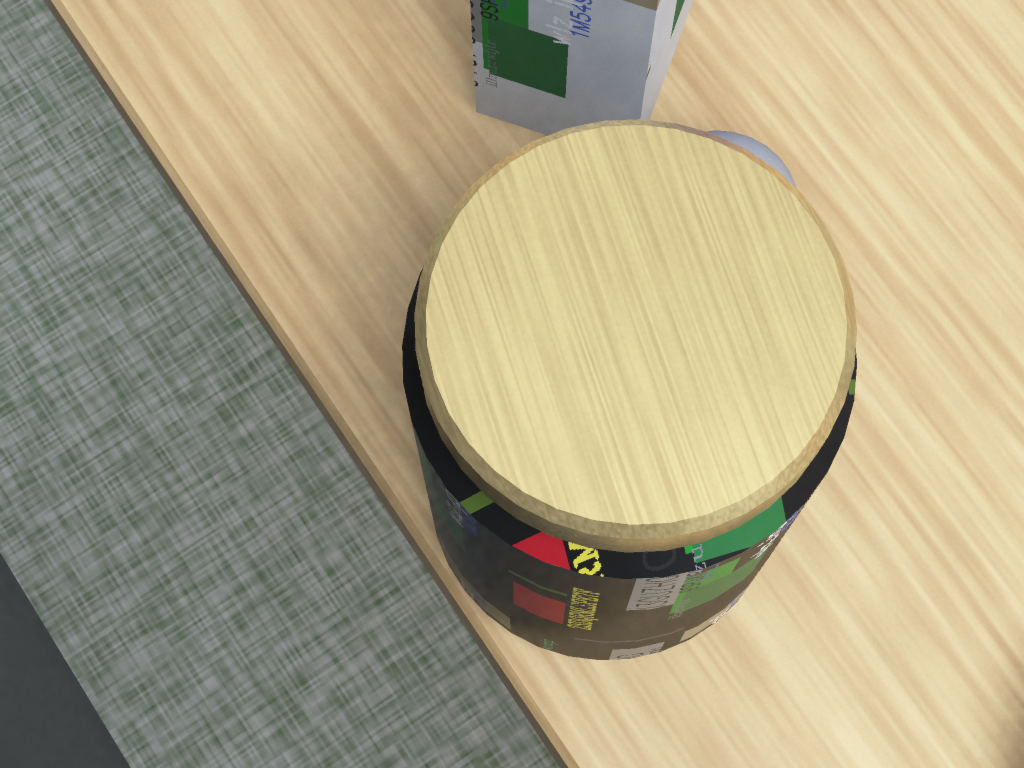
Please work out how wide the jar is. Answer in centimeters. A rough figure will do. Answer in JSON.
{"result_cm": 8}
the depth at the jar? Answer in centimeters. A rough figure will do. Answer in JSON.
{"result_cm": 30}
